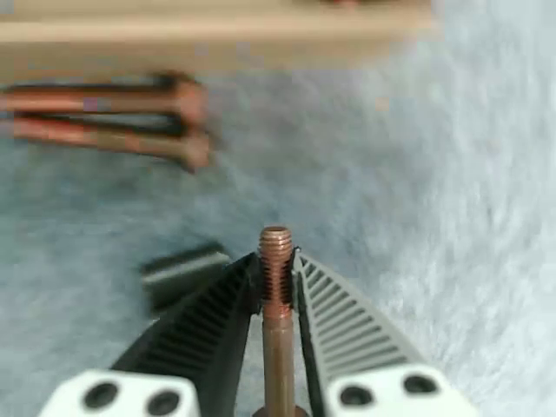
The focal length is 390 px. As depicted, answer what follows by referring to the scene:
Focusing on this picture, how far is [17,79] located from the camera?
0.146 m

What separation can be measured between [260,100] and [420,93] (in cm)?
7.8

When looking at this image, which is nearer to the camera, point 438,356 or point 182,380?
point 182,380

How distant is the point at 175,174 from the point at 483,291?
6.70 inches

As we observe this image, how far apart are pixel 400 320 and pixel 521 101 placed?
0.128 metres

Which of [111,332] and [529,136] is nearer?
[111,332]

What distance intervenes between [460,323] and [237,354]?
0.500 feet

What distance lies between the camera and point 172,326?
0.308 ft

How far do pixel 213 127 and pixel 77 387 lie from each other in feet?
0.398

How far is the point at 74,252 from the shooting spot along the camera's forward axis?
16.5cm

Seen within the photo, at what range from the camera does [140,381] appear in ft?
0.243

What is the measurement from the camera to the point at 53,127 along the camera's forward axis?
15.3cm

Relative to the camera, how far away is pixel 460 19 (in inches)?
7.42

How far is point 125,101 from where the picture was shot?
157mm

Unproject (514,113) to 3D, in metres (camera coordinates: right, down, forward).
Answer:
(0.121, -0.049, 0.201)

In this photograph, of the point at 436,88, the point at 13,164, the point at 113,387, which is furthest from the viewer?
the point at 436,88

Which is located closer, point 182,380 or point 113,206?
point 182,380

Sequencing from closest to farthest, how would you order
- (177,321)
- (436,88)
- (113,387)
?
(113,387)
(177,321)
(436,88)

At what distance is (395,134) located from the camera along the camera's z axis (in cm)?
18.9

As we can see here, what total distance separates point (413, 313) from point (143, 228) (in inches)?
5.50

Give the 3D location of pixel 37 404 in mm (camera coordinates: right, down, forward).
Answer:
(-103, 84, 167)

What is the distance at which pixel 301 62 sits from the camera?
0.568 feet

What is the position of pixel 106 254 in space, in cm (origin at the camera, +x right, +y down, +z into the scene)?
(-7.3, 1.9, 16.7)
